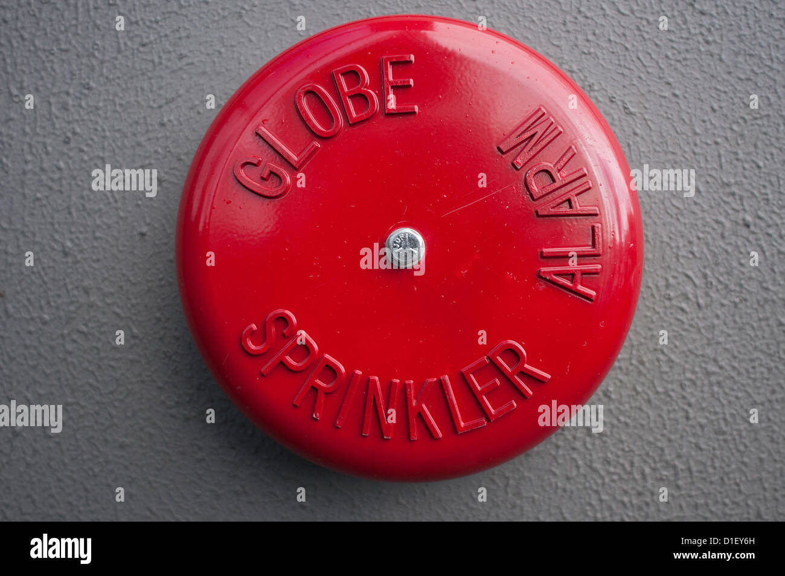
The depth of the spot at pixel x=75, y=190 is 14 in.
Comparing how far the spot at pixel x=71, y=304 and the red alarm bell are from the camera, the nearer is the red alarm bell.
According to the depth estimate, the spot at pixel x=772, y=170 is 14 in from the camera.
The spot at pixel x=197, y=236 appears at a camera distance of 12 in.
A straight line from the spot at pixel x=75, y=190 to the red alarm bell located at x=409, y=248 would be 7 in long.
